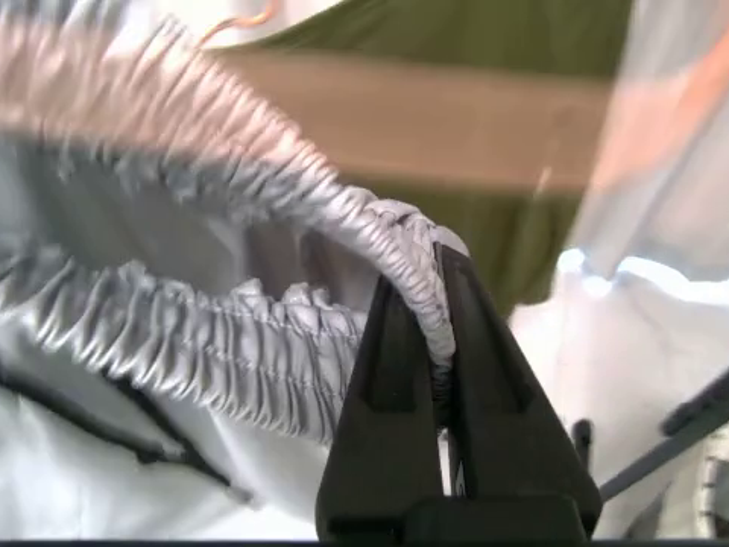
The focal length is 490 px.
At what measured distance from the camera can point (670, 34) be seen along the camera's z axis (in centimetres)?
85.8

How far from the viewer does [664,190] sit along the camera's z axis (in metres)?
1.109

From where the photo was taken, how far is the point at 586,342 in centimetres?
126.4

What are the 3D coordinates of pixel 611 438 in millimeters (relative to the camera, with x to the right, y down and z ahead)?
(571, 381, 1103)

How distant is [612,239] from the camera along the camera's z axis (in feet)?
4.056

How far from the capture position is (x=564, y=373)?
1208 millimetres

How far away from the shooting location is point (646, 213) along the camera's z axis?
3.843 feet

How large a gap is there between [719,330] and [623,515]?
2.060ft

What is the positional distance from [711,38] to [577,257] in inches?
24.20

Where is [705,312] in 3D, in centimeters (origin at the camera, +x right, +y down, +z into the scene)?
(95.0, 10.8, 131.5)

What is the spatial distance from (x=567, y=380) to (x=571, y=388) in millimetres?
21

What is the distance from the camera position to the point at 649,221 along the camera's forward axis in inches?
46.77

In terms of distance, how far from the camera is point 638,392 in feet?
3.844

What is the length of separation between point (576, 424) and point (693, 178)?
61.9 cm

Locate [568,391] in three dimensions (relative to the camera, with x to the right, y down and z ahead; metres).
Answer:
(0.500, 0.287, 1.175)

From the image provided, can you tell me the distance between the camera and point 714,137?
977 mm
